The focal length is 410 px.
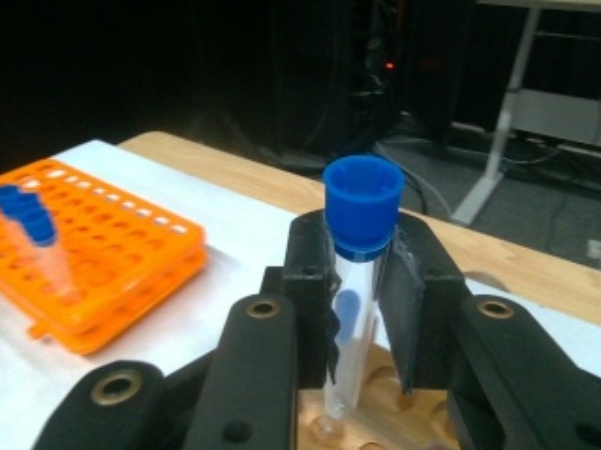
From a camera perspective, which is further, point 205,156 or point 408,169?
point 408,169

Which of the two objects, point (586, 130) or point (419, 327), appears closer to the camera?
point (419, 327)

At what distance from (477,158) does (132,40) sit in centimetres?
148.9

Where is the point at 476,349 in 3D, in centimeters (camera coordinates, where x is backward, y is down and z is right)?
(-6.2, 1.9, 2.7)

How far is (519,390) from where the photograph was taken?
0.051 m

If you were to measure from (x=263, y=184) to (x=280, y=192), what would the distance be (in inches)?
1.13

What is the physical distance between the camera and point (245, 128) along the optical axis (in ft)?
5.429

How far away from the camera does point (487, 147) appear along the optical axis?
192.6 centimetres

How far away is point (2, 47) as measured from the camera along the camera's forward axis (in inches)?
42.02

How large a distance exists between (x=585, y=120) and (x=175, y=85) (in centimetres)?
146.9

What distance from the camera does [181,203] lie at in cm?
45.7

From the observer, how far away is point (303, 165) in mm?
1690

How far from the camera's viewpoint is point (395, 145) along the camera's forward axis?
1.985 meters

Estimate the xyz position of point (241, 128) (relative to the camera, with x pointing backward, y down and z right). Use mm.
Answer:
(-1660, -392, -238)

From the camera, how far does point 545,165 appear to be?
1755 millimetres

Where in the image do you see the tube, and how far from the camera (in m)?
(354, 282), 0.081 m

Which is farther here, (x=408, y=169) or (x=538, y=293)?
(x=408, y=169)

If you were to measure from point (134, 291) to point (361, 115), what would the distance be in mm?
1634

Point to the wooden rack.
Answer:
(372, 398)
